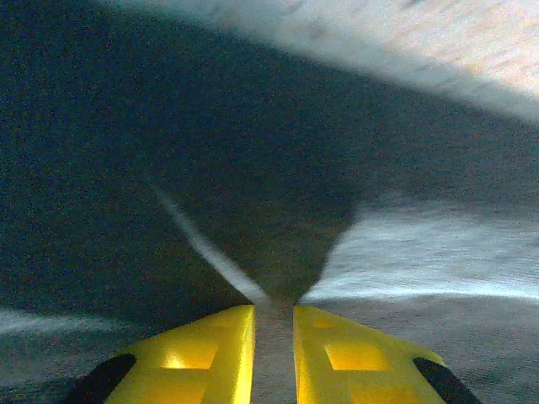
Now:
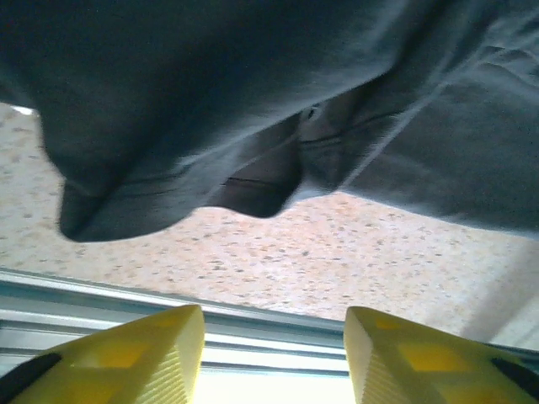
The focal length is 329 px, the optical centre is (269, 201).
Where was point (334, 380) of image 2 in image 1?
out of view
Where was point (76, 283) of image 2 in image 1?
out of view
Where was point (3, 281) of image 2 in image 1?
out of view
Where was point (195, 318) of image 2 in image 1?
on the gripper
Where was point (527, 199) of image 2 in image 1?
out of view
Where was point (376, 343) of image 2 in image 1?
on the gripper
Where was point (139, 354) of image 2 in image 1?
on the gripper
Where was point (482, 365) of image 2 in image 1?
on the gripper
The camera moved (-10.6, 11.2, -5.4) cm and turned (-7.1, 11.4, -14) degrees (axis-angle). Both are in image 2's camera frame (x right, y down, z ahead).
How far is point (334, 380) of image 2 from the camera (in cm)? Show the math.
Same point in image 1: out of view, so can't triangulate
Estimated depth ≈ 37.7 cm
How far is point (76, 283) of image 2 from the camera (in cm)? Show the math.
Same point in image 1: out of view, so can't triangulate
Estimated depth ≈ 20.1 cm
